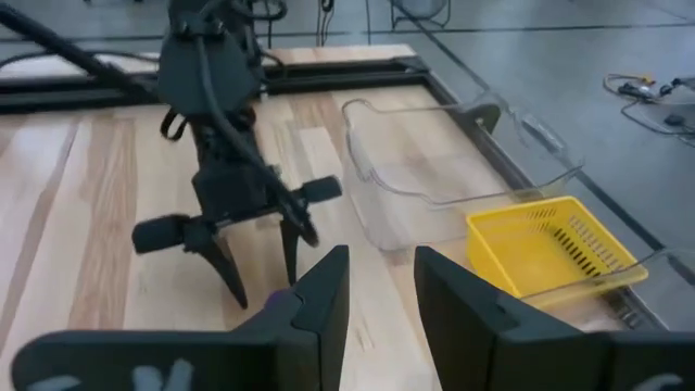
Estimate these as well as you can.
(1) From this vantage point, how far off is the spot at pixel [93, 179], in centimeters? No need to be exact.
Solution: 43 centimeters
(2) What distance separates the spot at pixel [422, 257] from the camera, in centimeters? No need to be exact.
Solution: 10 centimeters
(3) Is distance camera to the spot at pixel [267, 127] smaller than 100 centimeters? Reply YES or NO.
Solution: YES
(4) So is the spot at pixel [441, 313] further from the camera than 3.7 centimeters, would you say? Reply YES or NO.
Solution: YES
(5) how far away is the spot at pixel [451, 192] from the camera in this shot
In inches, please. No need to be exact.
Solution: 19 inches
